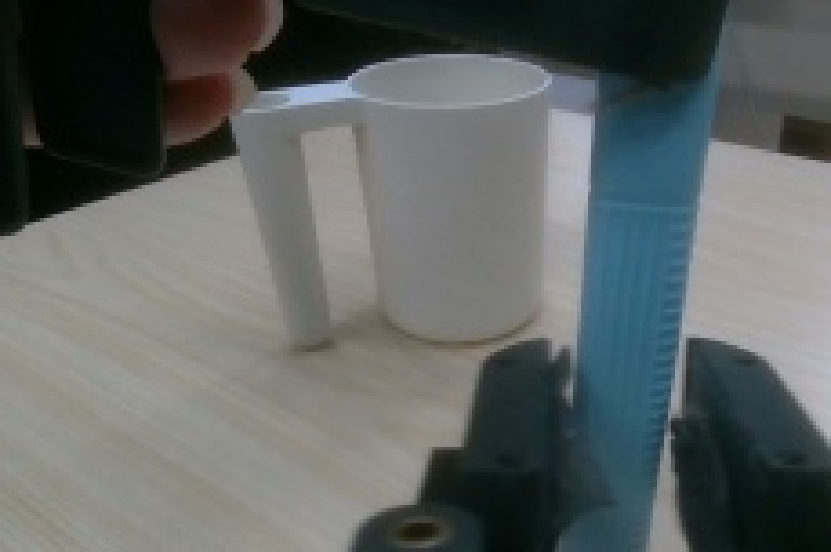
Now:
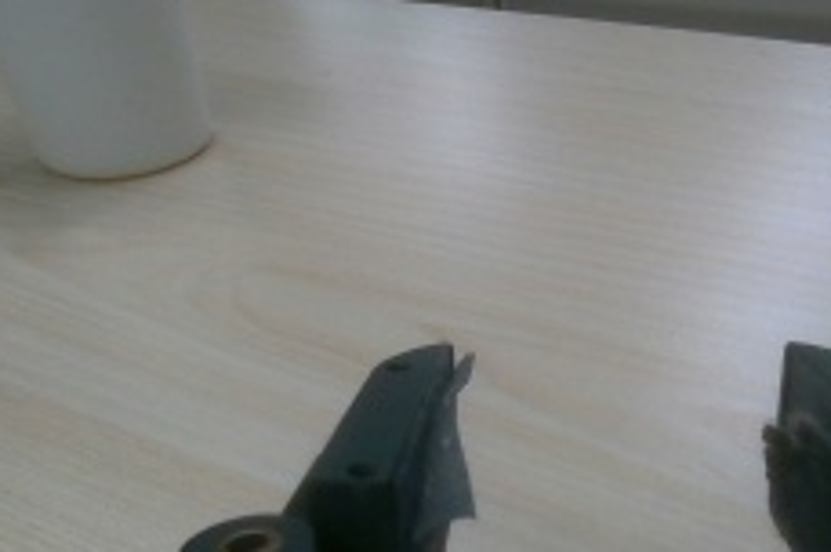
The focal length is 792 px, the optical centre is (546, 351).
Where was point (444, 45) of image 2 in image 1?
[733, 198]
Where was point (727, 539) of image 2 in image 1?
out of view
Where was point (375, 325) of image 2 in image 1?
out of view
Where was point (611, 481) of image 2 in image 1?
out of view
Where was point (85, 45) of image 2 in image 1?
[461, 226]
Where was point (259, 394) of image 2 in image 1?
out of view
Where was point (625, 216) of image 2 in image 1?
out of view
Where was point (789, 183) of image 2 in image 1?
out of view
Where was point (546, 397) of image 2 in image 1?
out of view
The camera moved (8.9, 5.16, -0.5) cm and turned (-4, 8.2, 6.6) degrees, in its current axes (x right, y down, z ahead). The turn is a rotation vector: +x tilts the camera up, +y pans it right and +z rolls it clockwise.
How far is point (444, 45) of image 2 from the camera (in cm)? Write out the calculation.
Match in image 1: (733, 198)
Lens distortion: small
With the camera's turn undone = (733, 198) rotated by (4, -8.2, -6.6) degrees = (597, 130)
Disparity in x = 597 - 444 = 153 px
Pixels from centre = 597 - 546 = 51 px
Depth = (focal length × move right - pixels from centre × move ahead) / disparity = (792 × 8.9 - 51 × (-0.5)) / 153 = (7048.8 - (-25.5)) / 153 = 7074.3 / 153 = 46.2 cm
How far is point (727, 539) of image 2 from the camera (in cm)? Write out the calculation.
Match in image 1: out of view, so can't triangulate
Depth by eye ≈ 17.0 cm
